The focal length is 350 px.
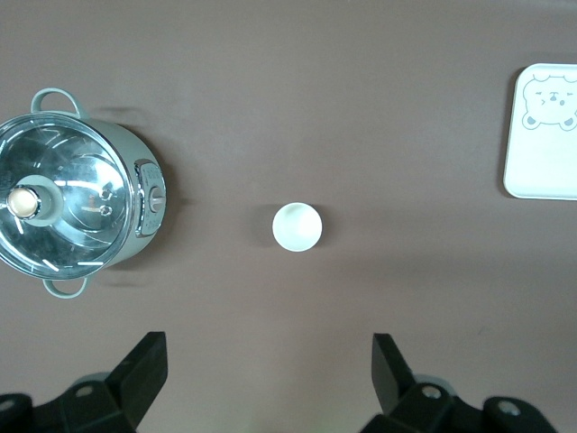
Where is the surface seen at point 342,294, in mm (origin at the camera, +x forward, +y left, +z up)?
(645, -94, -137)

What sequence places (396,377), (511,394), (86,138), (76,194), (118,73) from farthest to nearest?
1. (511,394)
2. (118,73)
3. (76,194)
4. (86,138)
5. (396,377)

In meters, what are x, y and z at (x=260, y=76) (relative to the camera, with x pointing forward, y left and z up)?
(0.595, 0.053, 0.246)

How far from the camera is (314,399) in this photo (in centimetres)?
67.7

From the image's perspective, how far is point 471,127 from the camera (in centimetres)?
59.6

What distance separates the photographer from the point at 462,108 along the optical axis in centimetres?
59.2

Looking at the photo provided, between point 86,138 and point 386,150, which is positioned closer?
point 86,138

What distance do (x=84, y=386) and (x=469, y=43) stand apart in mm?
686

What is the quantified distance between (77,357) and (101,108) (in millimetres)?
479

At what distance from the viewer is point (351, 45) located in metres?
0.584

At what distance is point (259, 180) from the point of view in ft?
2.038

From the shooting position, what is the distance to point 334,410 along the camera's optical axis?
679mm

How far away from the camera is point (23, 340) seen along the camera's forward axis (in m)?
0.678

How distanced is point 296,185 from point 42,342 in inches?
22.89

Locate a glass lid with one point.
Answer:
[77, 209]

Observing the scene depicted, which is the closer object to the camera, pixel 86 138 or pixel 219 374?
pixel 86 138

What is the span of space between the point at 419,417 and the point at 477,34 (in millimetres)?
662

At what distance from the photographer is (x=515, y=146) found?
0.594 meters
